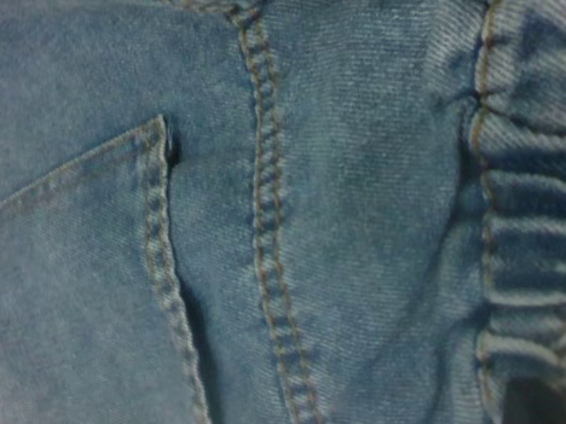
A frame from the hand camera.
closest to cam between pixel (405,193) and pixel (278,0)?
pixel (405,193)

closest to cam between pixel (317,297) and pixel (225,187)?
pixel (317,297)

closest to cam between pixel (166,73) and pixel (502,147)?
pixel (502,147)

Depth reading at pixel (533,400) in cm?
11.4

So how far is pixel (502,147) from pixel (533,400) in cm?
4.2

